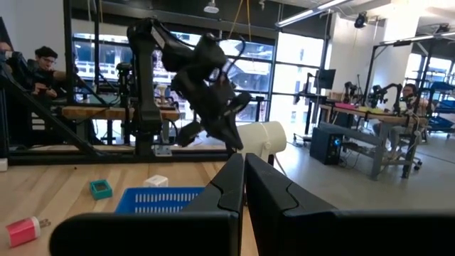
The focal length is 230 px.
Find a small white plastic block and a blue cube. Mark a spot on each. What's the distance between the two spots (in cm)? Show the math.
Small white plastic block: pixel (157, 181), depth ≈ 53.6 cm
Blue cube: pixel (100, 188), depth ≈ 52.3 cm
Gap across the image ≈ 12.6 cm
Depth gap = 53.6 - 52.3 = 1.3 cm
Distance = √(gap across the image² + depth gap²) = √(12.6² + 1.3²) = 12.7 cm
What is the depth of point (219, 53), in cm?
44.9
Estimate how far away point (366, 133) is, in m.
3.081
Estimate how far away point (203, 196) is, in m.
0.067
